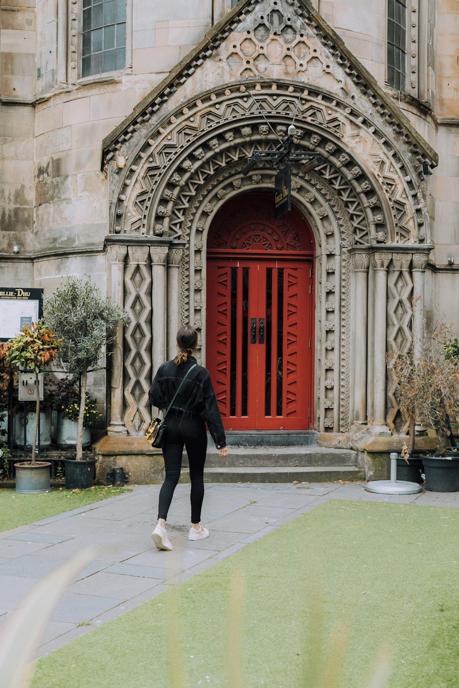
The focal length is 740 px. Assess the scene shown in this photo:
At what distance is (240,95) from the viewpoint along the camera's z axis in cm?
1031

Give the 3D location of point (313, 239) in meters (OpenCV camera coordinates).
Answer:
(1.29, -1.61, 11.38)

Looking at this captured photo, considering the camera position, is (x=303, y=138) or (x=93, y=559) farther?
(x=303, y=138)

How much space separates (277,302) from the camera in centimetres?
1142

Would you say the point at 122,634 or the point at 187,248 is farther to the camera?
the point at 187,248

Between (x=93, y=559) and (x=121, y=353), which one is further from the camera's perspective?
(x=121, y=353)

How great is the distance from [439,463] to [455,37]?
7.87m

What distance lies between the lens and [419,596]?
17.6 ft

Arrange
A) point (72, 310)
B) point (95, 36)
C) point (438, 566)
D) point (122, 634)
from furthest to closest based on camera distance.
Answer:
point (95, 36), point (72, 310), point (438, 566), point (122, 634)

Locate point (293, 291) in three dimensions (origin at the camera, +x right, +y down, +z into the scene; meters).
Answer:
(0.98, -0.81, 11.45)

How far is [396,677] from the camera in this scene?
3.96 metres

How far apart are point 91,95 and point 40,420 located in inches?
199

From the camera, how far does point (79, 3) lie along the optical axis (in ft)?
38.7

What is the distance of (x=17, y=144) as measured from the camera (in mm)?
12188

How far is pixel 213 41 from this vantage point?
1022 cm

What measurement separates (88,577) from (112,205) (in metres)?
5.82

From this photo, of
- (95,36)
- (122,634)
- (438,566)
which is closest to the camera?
(122,634)

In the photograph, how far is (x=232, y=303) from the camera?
37.4 feet

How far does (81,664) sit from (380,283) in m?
7.65

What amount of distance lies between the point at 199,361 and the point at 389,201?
140 inches

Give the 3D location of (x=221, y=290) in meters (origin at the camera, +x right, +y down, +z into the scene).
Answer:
(-0.12, -0.82, 11.34)

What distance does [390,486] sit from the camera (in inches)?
369

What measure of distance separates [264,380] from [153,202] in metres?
3.19
